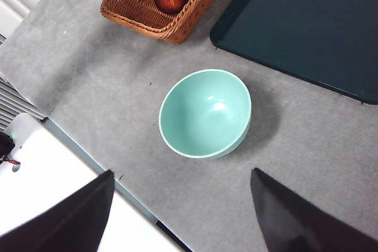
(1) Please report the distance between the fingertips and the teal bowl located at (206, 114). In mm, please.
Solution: 276
